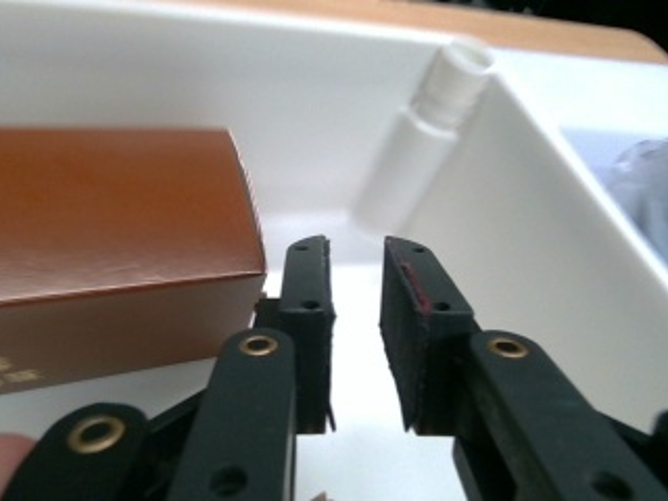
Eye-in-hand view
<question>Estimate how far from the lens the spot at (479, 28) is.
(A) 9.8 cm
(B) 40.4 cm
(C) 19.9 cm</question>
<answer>B</answer>
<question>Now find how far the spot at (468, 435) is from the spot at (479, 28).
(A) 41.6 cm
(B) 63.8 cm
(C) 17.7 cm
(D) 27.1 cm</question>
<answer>A</answer>
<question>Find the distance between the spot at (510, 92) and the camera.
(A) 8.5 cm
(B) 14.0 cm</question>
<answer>B</answer>
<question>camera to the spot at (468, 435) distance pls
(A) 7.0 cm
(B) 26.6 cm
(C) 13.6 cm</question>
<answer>A</answer>
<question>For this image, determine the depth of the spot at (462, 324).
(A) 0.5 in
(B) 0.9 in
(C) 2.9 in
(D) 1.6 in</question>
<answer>C</answer>
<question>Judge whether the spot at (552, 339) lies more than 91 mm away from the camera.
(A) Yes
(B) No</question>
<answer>A</answer>
